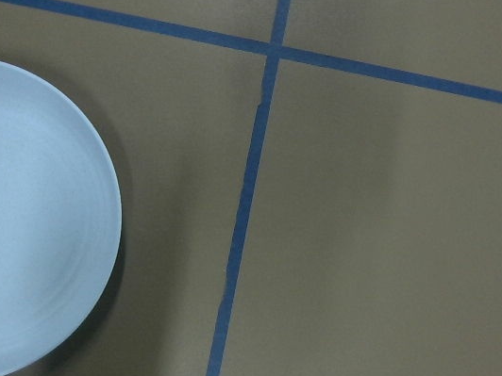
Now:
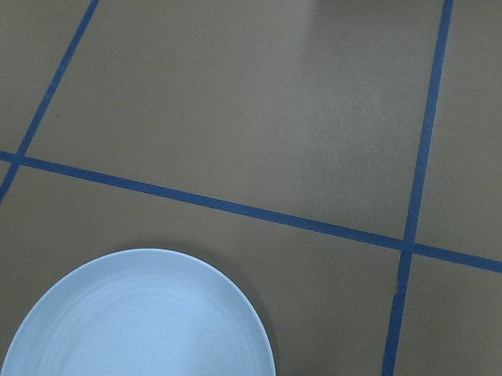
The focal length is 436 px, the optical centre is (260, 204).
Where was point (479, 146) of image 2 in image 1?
out of view
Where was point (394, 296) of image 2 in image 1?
[258, 106]
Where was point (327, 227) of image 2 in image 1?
[183, 30]
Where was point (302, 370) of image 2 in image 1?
[157, 190]
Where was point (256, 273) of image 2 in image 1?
[100, 87]
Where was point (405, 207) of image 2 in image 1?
[272, 5]
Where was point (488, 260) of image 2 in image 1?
[359, 64]
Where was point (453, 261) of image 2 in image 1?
[322, 66]
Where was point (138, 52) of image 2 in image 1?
out of view
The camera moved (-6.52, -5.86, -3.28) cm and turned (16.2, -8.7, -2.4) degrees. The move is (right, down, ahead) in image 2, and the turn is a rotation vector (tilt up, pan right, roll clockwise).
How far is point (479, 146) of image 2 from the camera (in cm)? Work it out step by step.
Match in image 1: out of view, so can't triangulate
Depth ≈ 42.2 cm
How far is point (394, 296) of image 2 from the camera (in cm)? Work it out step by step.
Match in image 1: (258, 106)
Lens distortion: small
Corrected for the turn = (258, 106) rotated by (-16.2, 8.7, 2.4) degrees = (326, 232)
Parallax in x = 326 - 394 = -68 px
Pixels from centre = 326 - 260 = 66 px
Depth = (focal length × move right - pixels from centre × move ahead) / parallax = (436 × (-6.52) - 66 × (-3.28)) / (-68) = (-2842.72 - (-216.48)) / (-68) = -2626.24 / (-68) = 38.6 cm
